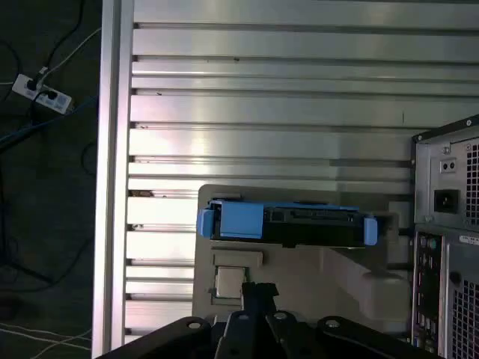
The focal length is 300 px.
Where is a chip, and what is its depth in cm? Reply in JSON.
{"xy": [228, 280], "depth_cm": 32.4}
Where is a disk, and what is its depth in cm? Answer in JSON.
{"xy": [288, 223], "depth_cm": 18.9}
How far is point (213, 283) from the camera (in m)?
0.330
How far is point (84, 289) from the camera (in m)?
1.167
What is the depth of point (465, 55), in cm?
35.3
